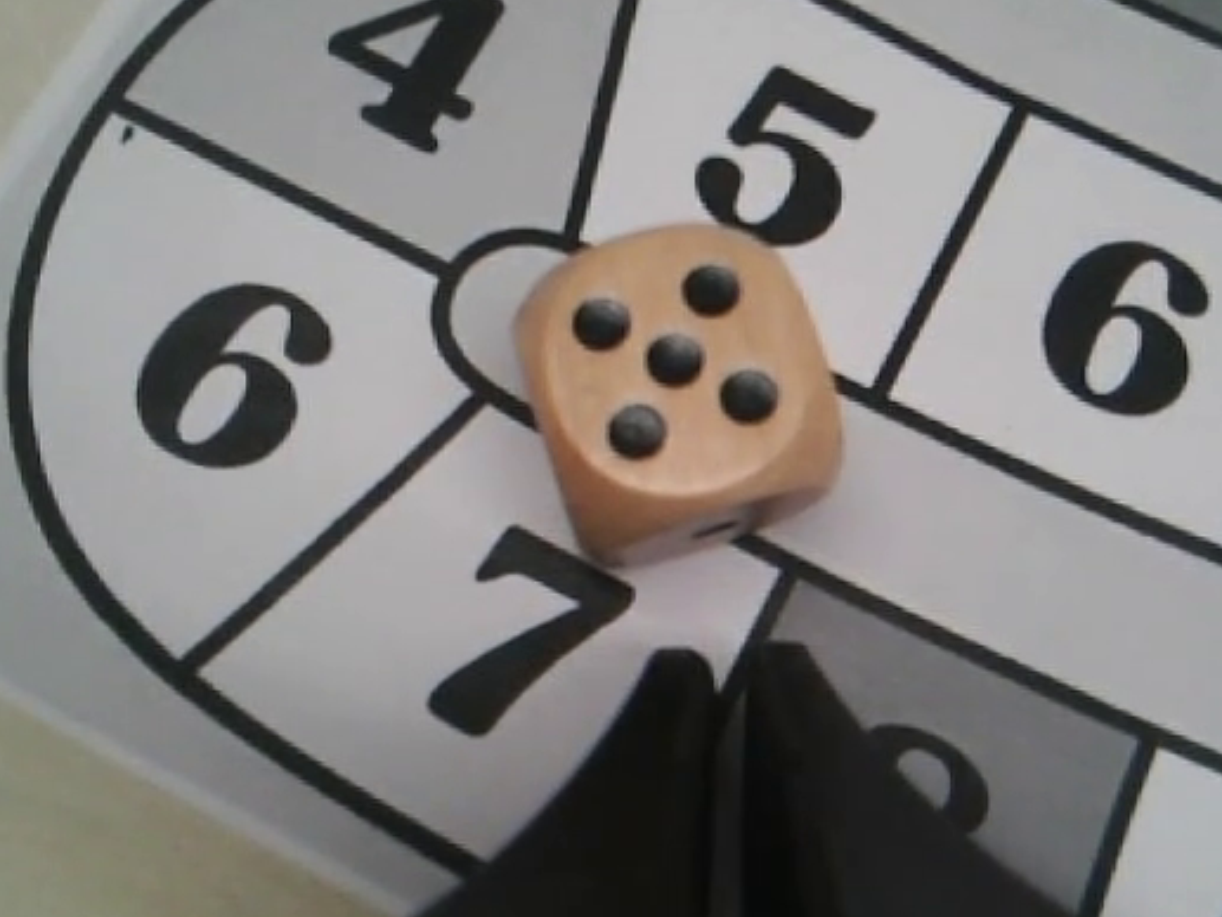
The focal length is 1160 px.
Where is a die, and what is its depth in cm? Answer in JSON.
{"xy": [677, 388], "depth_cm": 11.4}
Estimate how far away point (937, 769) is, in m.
0.13
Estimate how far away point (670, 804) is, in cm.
8.5
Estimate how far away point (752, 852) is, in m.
0.11
